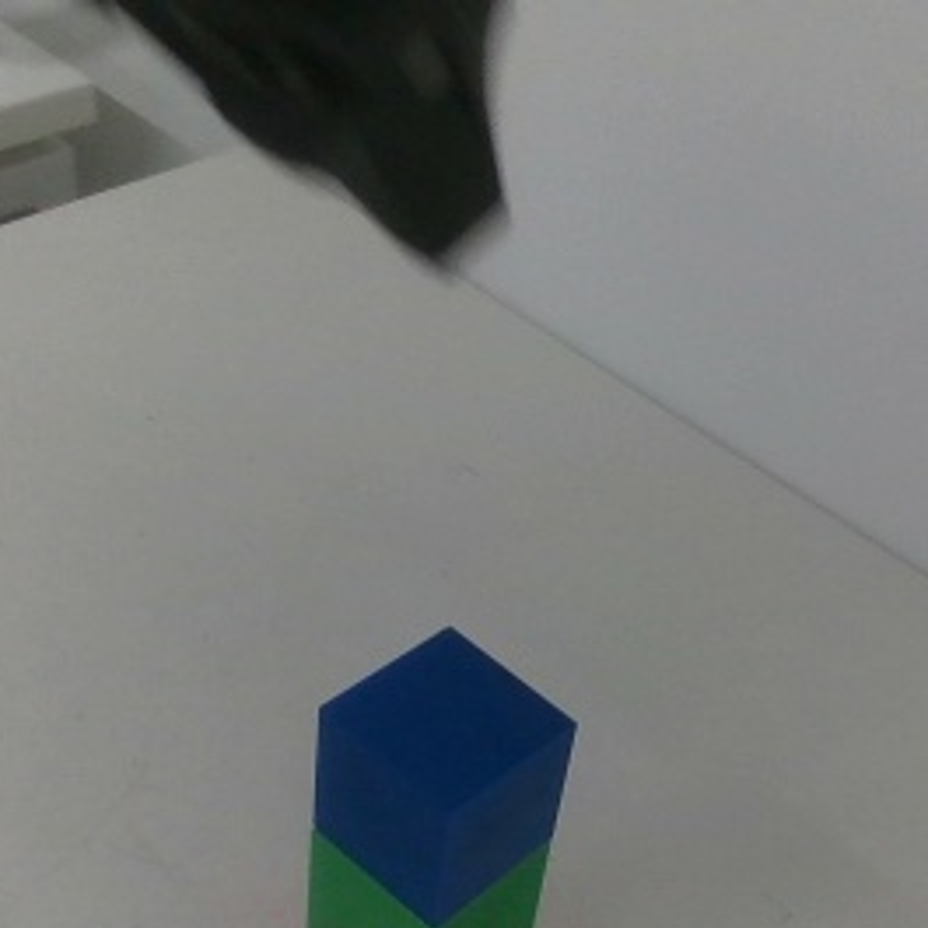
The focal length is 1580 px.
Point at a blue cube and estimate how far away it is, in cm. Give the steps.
Pixel: (446, 740)
Endpoints: (357, 864), (516, 678)
Size in the image = √((516 - 357)² + (864 - 678)²) = 245 px
True size ≈ 6.7 cm
Distance = focal length × true size / size in the image = 1580 × 6.7 / 245 = 43.2 cm
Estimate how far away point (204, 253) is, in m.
0.849
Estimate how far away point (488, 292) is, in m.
0.871
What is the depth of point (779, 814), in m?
0.629
